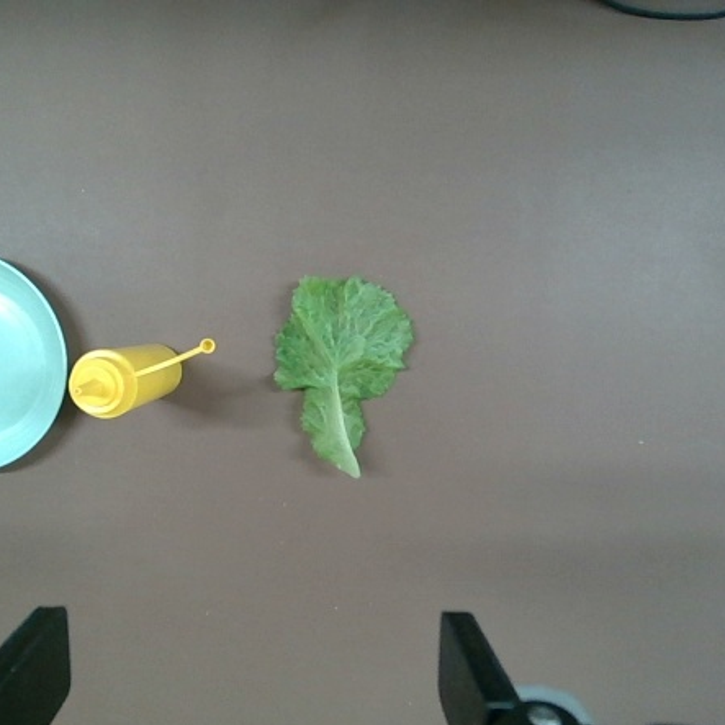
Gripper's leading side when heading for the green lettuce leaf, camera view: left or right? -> Right
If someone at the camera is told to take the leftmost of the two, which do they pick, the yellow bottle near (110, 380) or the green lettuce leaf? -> The yellow bottle
